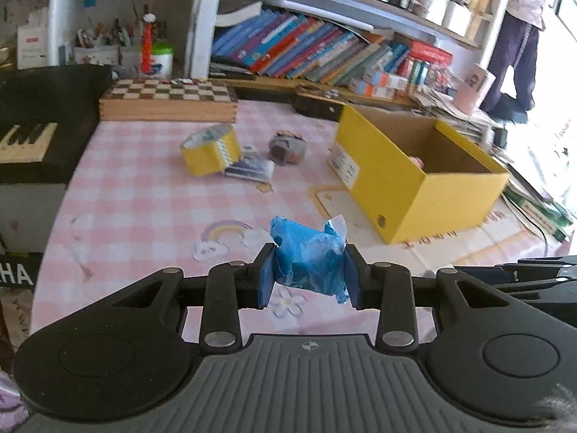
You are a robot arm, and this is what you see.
### From the camera's view, which side of the crumpled blue packet located at (309, 256) should you push, left or right, to slide it away from the yellow tape roll?
Left.

### To drag a cursor across this photo from the yellow tape roll to the crumpled blue packet located at (309, 256), which way would you move the mouse, left or right?
Right.

### In pixel coordinates with the origin at the top-left and y increasing downward, which has the smaller y value: the grey toy or the crumpled blue packet located at (309, 256)?
The grey toy.

### If you covered the right half of this photo with your hand, would most of the chessboard box located at (169, 104) still be visible?
Yes.

### Which side of the chessboard box located at (169, 104) do I nudge, right or left, so it ends up farther from the middle of the image?
Right.

